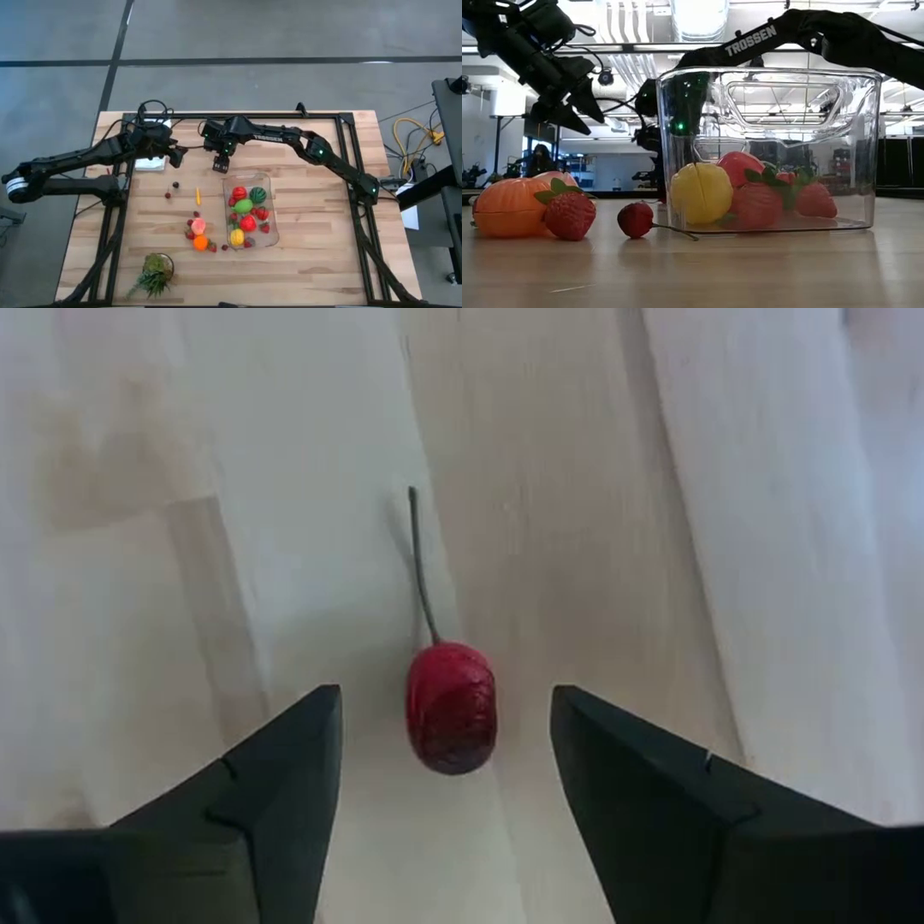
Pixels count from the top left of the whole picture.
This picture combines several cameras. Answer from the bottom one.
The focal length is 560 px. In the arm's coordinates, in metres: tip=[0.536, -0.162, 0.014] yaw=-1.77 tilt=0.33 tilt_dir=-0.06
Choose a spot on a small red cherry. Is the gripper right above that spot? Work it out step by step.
Small red cherry: pixel (450, 706)
Spot straight below the gripper: (463, 707)
Gap right in the picture: about -0.003 m
Gap up in the picture: about 0.000 m
Picture right, in the arm's axes = (cos(yaw), sin(yaw)) = (cos(-1.77), sin(-1.77)) = (-0.198, -0.980)
Picture up, in the arm's axes = (-sin(yaw), cos(yaw)) = (0.980, -0.198)
Move = gap right * picture right + gap up * picture up = -0.003 * (-0.198, -0.980) + 0.000 * (0.980, -0.198) = (0.001, 0.003) m
New position = tip + move = (0.536, -0.162) + (0.001, 0.003) = (0.537, -0.159) m
Length of the move = sqrt(0.001^2 + 0.003^2) = 0.003 m
Lined up (within 0.02 m)? 0.003 < 0.02, so yes
